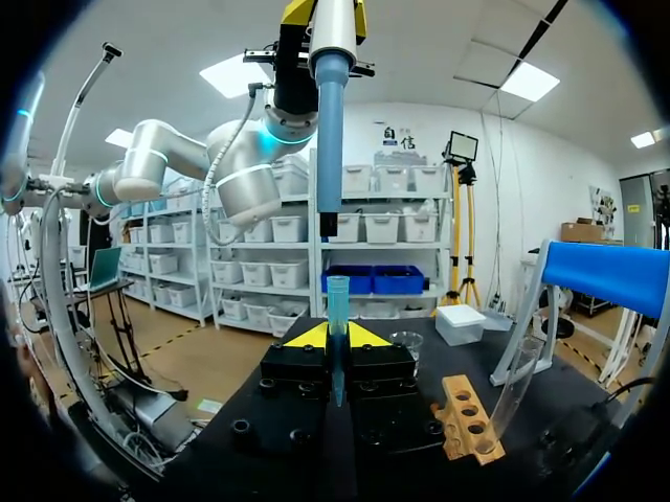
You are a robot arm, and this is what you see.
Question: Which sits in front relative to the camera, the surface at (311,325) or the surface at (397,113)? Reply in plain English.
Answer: Between the surface at (311,325) and the surface at (397,113), the one closer to the camera is the surface at (311,325).

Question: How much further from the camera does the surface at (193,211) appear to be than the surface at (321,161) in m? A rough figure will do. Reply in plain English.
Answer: How much farther the surface at (193,211) is than the surface at (321,161) from the camera: 1.9 m.

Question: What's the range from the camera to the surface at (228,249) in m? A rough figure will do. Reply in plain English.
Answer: In this image, the depth of the surface at (228,249) is roughly 2.5 m.

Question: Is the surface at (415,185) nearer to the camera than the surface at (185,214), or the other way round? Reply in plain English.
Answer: In the comparison between the surface at (185,214) and the surface at (415,185), the closer to the camera is the surface at (415,185).

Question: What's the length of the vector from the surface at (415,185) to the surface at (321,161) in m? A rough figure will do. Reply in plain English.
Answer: A string stretched from the surface at (415,185) to the surface at (321,161) would measure 1.9 m.

